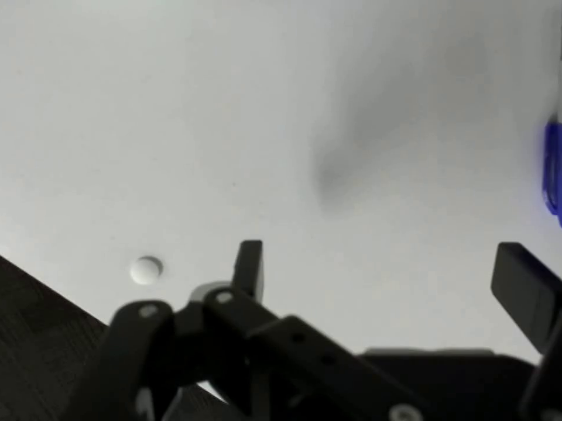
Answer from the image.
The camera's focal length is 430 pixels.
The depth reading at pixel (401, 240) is 204 mm.
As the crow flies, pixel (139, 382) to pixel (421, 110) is 154 mm.
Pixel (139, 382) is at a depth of 85 mm.
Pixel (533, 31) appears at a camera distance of 179 mm.
